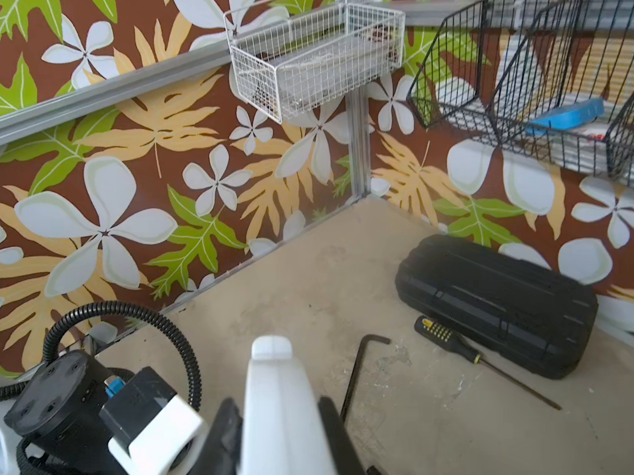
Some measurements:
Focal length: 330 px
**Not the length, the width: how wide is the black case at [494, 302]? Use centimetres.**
Roughly 14.0 cm.

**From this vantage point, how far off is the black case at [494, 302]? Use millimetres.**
Roughly 480 mm.

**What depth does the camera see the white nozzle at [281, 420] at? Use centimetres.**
Roughly 7.6 cm.

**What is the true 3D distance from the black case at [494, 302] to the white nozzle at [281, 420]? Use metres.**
Roughly 0.517 m.

